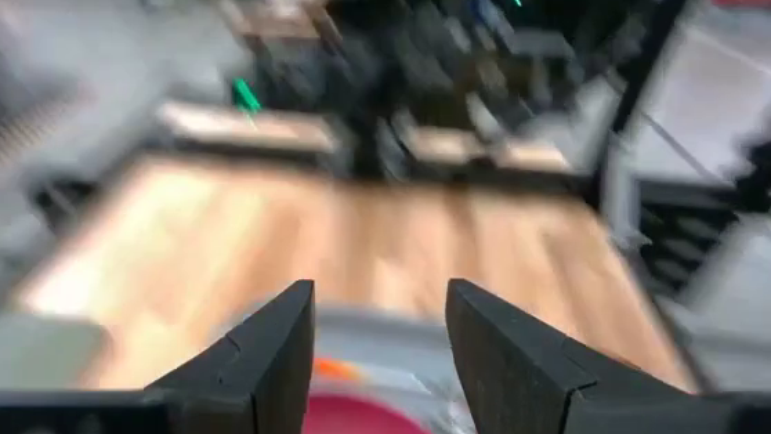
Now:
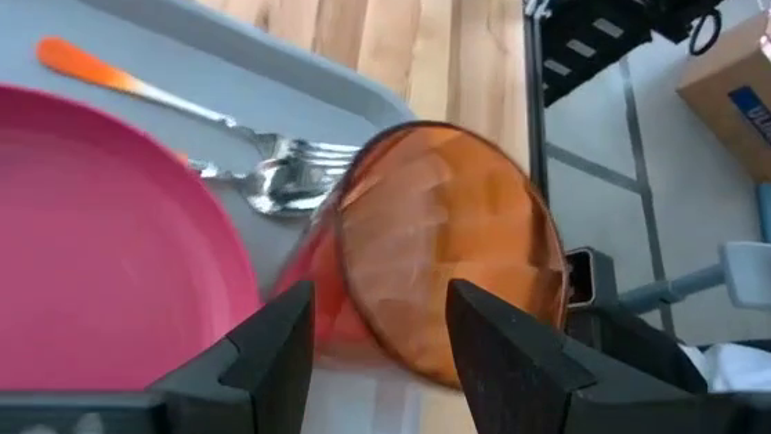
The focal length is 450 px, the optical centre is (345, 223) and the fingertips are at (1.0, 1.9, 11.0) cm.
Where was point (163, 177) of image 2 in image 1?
[394, 430]
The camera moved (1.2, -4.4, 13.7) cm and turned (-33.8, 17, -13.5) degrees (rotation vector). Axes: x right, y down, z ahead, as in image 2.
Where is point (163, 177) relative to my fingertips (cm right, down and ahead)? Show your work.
Match in image 1: (394, 430)
Lens distortion: small
With the camera's turn undone = (394, 430) rotated by (33.8, -17, 13.5) degrees = (242, 142)
Shift in x = 242 − 163 = 79 px
Pixels from centre = 242 − 345 = -103 px
Depth = (focal length × move right − pixels from centre × move ahead) / shift = (450 × 1.2 − (-103) × 13.7) / 79 = (540 − (-1411.1)) / 79 = 1951.1 / 79 = 24.7 cm
Right of the camera = (x − centre x) × depth / focal length = (163 − 345) × 24.7 / 450 = -10.0 cm
Down from the camera = (y − centre y) × depth / focal length = (177 − 223) × 24.7 / 450 = -2.5 cm
Offset = (right, down, depth) − fingertips = (-10.0, -2.5, 24.7) − (1.0, 1.9, 11.0) = (-11.0, -4.4, 13.7) cm
Is that point where the fingertips would close? no
